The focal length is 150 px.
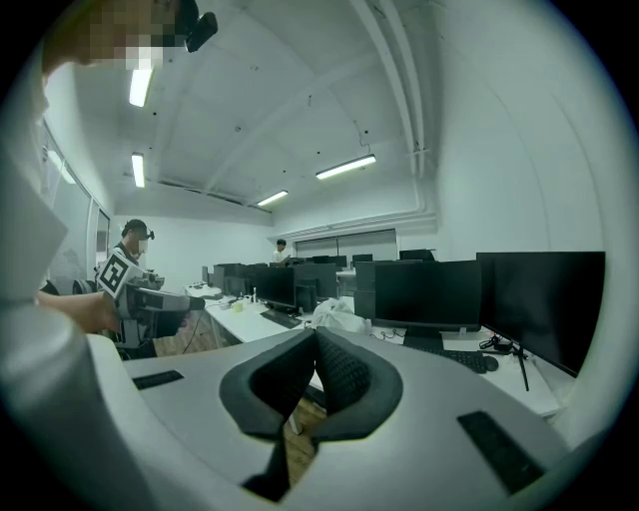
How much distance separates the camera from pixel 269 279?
133.7cm

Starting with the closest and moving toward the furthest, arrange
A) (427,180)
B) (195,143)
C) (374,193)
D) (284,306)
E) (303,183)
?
1. (284,306)
2. (195,143)
3. (427,180)
4. (374,193)
5. (303,183)

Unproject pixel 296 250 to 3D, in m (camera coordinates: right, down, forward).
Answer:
(-0.876, -0.100, 5.628)

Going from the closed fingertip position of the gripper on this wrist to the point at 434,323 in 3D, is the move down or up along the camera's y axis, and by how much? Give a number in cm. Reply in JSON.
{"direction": "down", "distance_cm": 30.2}

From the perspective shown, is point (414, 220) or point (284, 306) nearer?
point (284, 306)

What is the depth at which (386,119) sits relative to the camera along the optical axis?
1900 mm

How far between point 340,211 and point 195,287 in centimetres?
394.1

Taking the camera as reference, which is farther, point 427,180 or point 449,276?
point 427,180

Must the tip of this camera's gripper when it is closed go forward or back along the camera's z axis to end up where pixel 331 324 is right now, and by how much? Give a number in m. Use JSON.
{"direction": "forward", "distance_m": 0.706}

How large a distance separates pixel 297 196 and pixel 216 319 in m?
4.449

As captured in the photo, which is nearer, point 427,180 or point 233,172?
point 427,180

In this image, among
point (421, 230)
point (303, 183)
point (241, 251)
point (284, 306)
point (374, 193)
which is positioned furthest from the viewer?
point (241, 251)

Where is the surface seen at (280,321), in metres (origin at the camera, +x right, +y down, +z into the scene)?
(-0.311, 0.549, 1.118)

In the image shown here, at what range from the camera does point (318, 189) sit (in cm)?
441.5

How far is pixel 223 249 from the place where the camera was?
4192mm

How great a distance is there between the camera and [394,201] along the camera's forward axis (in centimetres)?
325.3

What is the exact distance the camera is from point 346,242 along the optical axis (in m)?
4.479

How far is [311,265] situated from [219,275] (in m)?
1.517

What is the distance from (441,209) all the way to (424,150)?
1217 millimetres

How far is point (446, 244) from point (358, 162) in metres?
2.258

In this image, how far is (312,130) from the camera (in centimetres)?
225.6

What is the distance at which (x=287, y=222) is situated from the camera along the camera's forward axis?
17.441ft

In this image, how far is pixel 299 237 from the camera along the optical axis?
504.5 centimetres

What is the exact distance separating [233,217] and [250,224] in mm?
642

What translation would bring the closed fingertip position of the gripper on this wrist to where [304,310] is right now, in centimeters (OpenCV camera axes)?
(-13.0, 46.9, 119.4)

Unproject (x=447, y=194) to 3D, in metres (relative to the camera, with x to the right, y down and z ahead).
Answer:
(2.030, -0.927, 1.884)

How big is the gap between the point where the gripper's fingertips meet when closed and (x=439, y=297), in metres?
0.793
